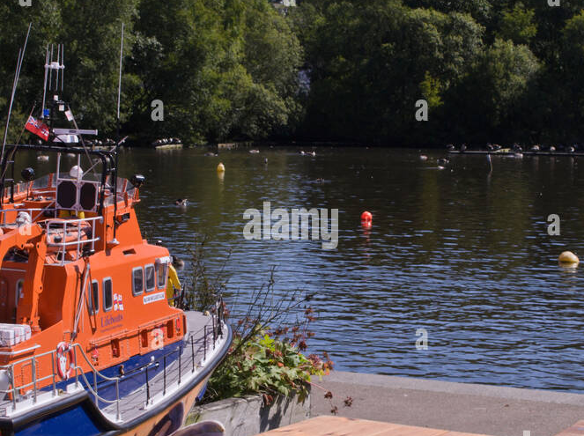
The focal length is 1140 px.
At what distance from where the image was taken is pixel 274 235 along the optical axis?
42.8 meters

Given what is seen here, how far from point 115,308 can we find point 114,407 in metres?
1.71

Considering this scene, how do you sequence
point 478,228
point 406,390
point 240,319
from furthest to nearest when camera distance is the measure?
point 478,228
point 240,319
point 406,390

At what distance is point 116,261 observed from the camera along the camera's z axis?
1193 cm

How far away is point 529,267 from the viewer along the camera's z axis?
1429 inches

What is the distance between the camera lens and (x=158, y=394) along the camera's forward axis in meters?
11.1

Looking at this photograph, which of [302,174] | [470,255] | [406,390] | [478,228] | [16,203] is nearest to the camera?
[16,203]

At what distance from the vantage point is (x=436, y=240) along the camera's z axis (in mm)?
42510

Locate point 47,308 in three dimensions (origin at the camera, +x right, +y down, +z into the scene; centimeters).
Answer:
(-233, 86, 1081)

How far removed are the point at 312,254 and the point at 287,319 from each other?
12075 mm

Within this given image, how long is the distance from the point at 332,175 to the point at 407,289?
40694mm

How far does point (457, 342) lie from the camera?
25020 mm

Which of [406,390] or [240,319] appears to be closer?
[406,390]

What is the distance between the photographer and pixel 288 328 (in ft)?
51.5

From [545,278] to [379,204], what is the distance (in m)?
21.2

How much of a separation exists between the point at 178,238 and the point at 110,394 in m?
28.6

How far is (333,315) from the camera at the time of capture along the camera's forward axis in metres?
27.6

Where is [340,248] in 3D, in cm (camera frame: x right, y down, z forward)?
(168, 107, 3962)

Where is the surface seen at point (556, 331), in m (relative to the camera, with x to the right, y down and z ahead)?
(6.12, 2.63, 26.34)

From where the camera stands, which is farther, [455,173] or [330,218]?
[455,173]

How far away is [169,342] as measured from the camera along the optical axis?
509 inches

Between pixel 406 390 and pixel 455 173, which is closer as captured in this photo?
pixel 406 390

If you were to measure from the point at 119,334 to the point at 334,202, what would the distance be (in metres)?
43.8
